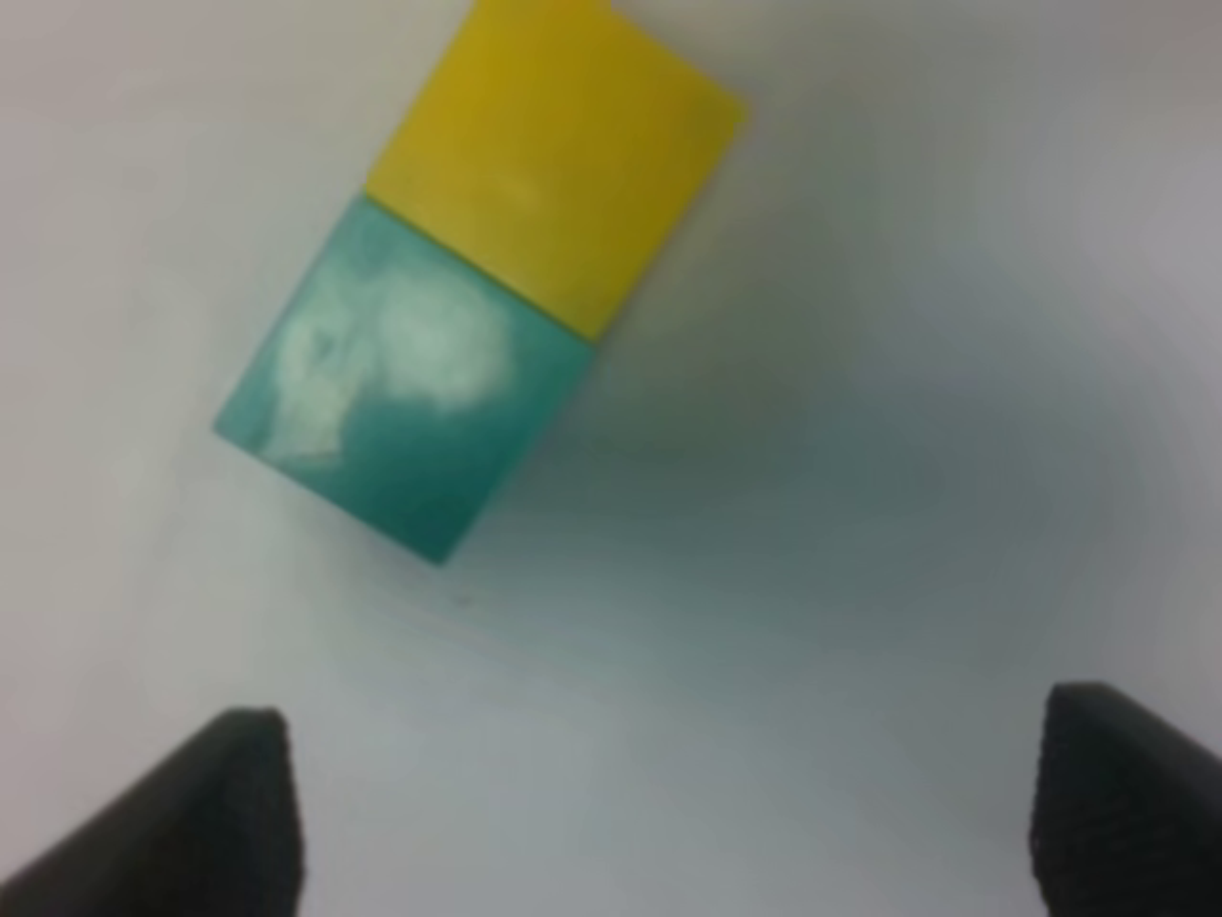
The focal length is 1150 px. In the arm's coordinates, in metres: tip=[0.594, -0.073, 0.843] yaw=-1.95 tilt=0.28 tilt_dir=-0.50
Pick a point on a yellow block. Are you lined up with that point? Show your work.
Yellow block: pixel (558, 144)
Going straight down, the gripper lands at: (616, 590)
Offset right in the picture: about -0.009 m
Offset up in the picture: about 0.074 m
Picture right, in the arm's axes = (cos(yaw), sin(yaw)) = (cos(-1.95), sin(-1.95)) = (-0.370, -0.929)
Picture up, in the arm's axes = (-sin(yaw), cos(yaw)) = (0.929, -0.370)
Move = offset right * picture right + offset up * picture up = -0.009 * (-0.370, -0.929) + 0.074 * (0.929, -0.370) = (0.072, -0.019) m
Target = tip + move = (0.594, -0.073) + (0.072, -0.019) = (0.666, -0.092) m
Length of the move = sqrt(0.072^2 + (-0.019)^2) = 0.074 m
Lined up (within 0.02 m)? 0.074 >= 0.02, so no
